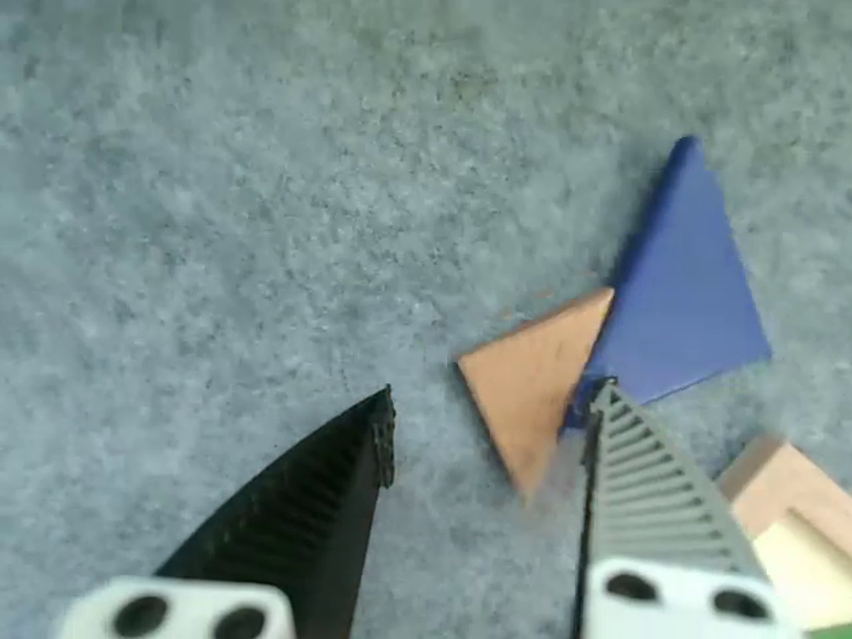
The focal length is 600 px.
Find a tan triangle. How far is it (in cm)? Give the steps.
Location: (539, 380)
Endpoints: (461, 354), (571, 396)
Apparent span = sqrt((571 - 461)^2 + (396 - 354)^2) = 118 px
Real span: about 2.5 cm
Depth = focal length * real span / apparent span = 600 * 2.5 / 118 = 12.7 cm
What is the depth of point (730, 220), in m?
0.127
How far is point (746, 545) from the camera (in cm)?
8.2
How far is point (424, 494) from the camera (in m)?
0.131
